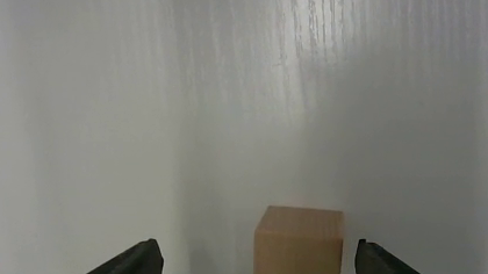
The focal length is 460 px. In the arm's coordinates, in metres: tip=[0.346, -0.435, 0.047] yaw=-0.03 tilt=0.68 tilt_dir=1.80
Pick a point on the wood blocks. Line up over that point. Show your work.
Wood blocks: at (299, 260)
Spot straight below the gripper: (258, 250)
Error right in the picture: about 0.013 m
Error up in the picture: about -0.003 m
Picture right, in the arm's axes = (cos(yaw), sin(yaw)) = (cos(-0.03), sin(-0.03)) = (1.000, -0.030)
Picture up, in the arm's axes = (-sin(yaw), cos(yaw)) = (0.030, 1.000)
Move = error right * picture right + error up * picture up = 0.013 * (1.000, -0.030) + (-0.003) * (0.030, 1.000) = (0.013, -0.003) m
Target = tip + move = (0.346, -0.435) + (0.013, -0.003) = (0.359, -0.438) m
Distance to move = sqrt(0.013^2 + (-0.003)^2) = 0.013 m
Lined up before moving (within 0.02 m)? 0.013 < 0.02, so yes
